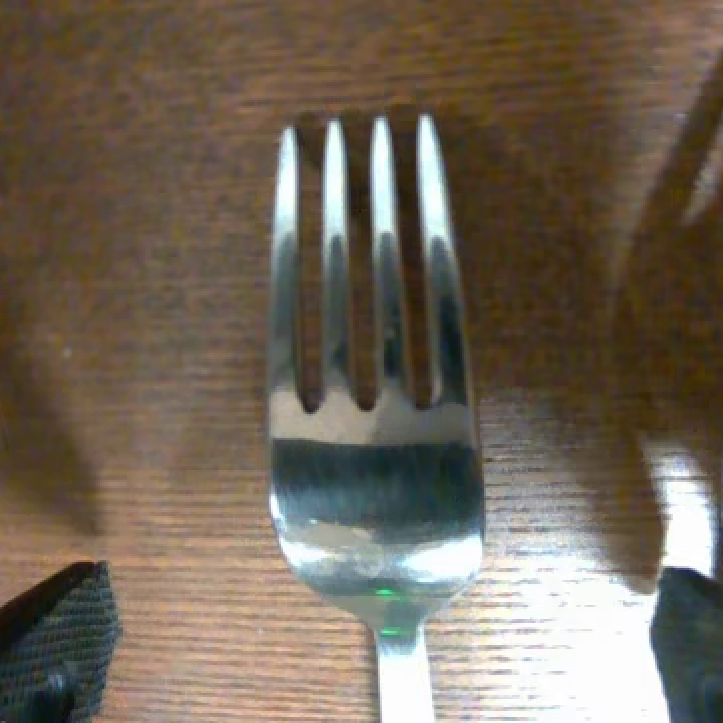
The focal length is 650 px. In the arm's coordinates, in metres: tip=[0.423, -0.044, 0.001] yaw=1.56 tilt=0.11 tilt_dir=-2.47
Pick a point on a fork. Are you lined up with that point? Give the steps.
Fork: at (376, 503)
Going straight down, the gripper lands at: (376, 598)
Offset right in the picture: about 0.001 m
Offset up in the picture: about 0.021 m
Picture right, in the arm's axes = (cos(yaw), sin(yaw)) = (cos(1.56), sin(1.56)) = (0.011, 1.000)
Picture up, in the arm's axes = (-sin(yaw), cos(yaw)) = (-1.000, 0.011)
Move = offset right * picture right + offset up * picture up = 0.001 * (0.011, 1.000) + 0.021 * (-1.000, 0.011) = (-0.021, 0.001) m
Target = tip + move = (0.423, -0.044) + (-0.021, 0.001) = (0.402, -0.043) m
Distance to move = sqrt((-0.021)^2 + 0.001^2) = 0.021 m
Lined up (within 0.02 m)? 0.021 >= 0.02, so no
